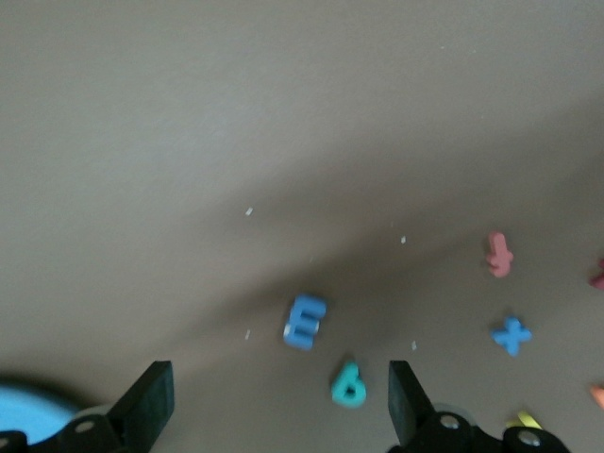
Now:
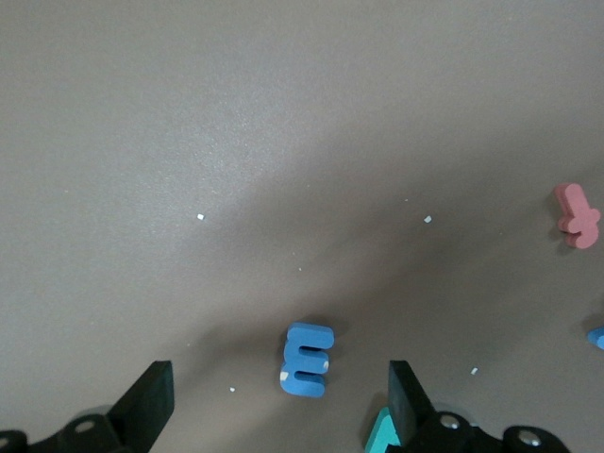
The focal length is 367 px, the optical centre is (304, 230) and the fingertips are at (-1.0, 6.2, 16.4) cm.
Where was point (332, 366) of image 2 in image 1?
[320, 329]
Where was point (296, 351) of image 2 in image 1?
[299, 315]
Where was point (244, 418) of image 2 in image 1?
[252, 358]
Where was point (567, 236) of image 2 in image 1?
[490, 267]
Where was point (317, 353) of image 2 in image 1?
[312, 319]
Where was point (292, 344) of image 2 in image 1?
[296, 310]
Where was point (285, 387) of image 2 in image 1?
[286, 340]
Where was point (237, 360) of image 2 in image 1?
[255, 316]
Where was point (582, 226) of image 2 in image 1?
[500, 262]
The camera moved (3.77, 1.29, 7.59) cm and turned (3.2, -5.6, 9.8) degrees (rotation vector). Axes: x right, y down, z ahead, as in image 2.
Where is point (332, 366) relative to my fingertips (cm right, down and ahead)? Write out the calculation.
Same point in image 1: (320, 329)
Lens distortion: small
Without the rotation = (320, 329) rotated by (-3.2, 5.6, -9.8) degrees = (376, 345)
Shift in x = 376 - 332 = 44 px
Pixels from centre = 376 - 304 = 72 px
Depth = (focal length * move right - pixels from centre * move ahead) / shift = (367 * 3.77 - 72 * 7.59) / 44 = (1383.59 - 546.48) / 44 = 837.11 / 44 = 19.0 cm
Right of the camera = (x - centre x) * depth / focal length = (332 - 304) * 19.0 / 367 = 1.4 cm
Down from the camera = (y - centre y) * depth / focal length = (366 - 230) * 19.0 / 367 = 7.0 cm
Offset = (right, down, depth) - fingertips = (1.4, 7.0, 19.0) - (-1.0, 6.2, 16.4) = (2.4, 0.8, 2.6) cm
Would the fingertips close on that exact spot? no
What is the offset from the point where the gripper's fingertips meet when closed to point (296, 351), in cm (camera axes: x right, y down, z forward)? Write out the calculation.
Same point in image 1: (299, 315)
Lens distortion: small
Without the rotation = (299, 315) rotated by (-3.2, 5.6, -9.8) degrees = (352, 334)
Shift in x = 352 - 296 = 56 px
Pixels from centre = 352 - 304 = 48 px
Depth = (focal length * move right - pixels from centre * move ahead) / shift = (367 * 3.77 - 48 * 7.59) / 56 = (1383.59 - 364.32) / 56 = 1019.27 / 56 = 18.2 cm
Right of the camera = (x - centre x) * depth / focal length = (296 - 304) * 18.2 / 367 = -0.4 cm
Down from the camera = (y - centre y) * depth / focal length = (351 - 230) * 18.2 / 367 = 6.0 cm
Offset = (right, down, depth) - fingertips = (-0.4, 6.0, 18.2) - (-1.0, 6.2, 16.4) = (0.6, -0.2, 1.8) cm
Would the fingertips close on that exact spot? no
